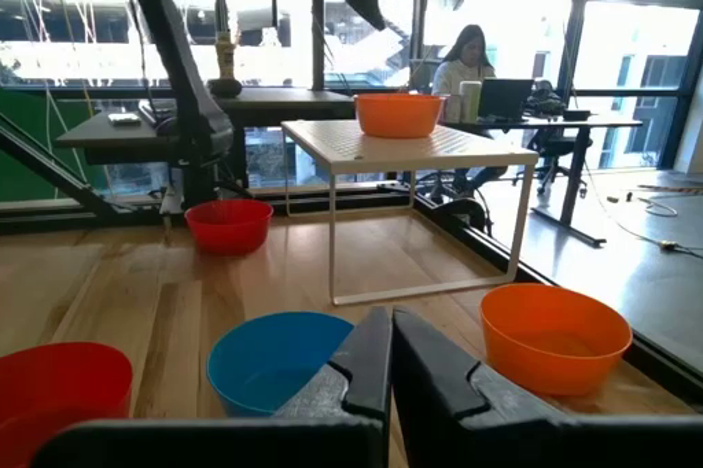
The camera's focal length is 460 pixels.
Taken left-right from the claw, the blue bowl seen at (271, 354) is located 7.8 centimeters to the left.
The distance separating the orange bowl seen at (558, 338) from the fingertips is 36.0 centimeters.
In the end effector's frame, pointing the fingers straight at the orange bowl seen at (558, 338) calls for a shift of 17.7 centimeters to the right and 16.5 centimeters down.
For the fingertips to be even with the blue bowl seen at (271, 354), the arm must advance 22.3 centimeters.
